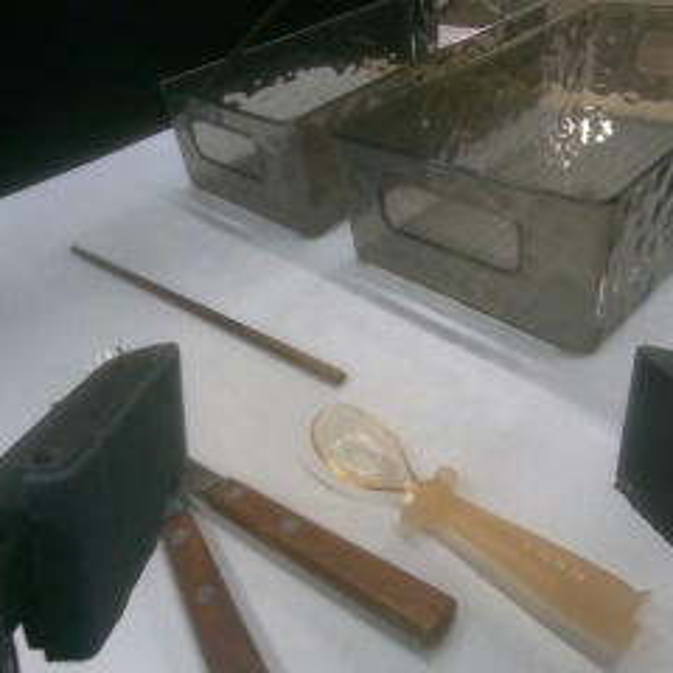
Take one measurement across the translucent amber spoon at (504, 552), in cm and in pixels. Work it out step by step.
Physical size ≈ 13.7 cm
Endpoints: (312, 428), (633, 635)
Apparent size = √((633 − 312)² + (635 − 428)²) = 382 px
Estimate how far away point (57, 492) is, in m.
0.062
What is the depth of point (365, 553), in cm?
20.0
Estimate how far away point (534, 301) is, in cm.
26.9
